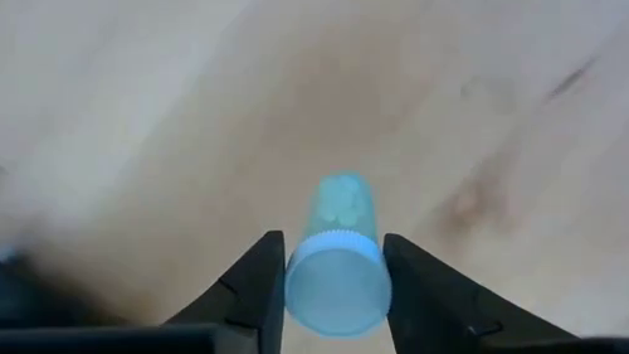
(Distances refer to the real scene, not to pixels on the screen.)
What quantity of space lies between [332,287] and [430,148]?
142 mm

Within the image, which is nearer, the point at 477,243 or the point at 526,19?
the point at 526,19

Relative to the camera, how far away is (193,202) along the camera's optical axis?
0.224m

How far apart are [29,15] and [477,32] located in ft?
0.717

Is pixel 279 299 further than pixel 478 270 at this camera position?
No

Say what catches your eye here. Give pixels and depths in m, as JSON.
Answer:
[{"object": "small pale bluish-green bottle", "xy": [335, 256], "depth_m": 0.093}]

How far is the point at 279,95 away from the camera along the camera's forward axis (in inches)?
8.18

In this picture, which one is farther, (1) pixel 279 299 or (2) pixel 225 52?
(2) pixel 225 52

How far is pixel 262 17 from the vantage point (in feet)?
0.646

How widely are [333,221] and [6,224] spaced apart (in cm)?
21.5

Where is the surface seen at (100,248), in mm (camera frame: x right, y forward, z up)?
(-125, 231, -42)

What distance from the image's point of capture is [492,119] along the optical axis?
21.3cm

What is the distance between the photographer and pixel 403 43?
0.662ft

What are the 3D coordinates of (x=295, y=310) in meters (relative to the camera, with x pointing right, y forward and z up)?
(-0.005, 0.096, -0.032)

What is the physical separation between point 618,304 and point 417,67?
7.56 inches

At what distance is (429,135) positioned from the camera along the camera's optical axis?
216 mm

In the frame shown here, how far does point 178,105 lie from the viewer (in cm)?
20.8

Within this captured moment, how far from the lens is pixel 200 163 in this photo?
21.7cm
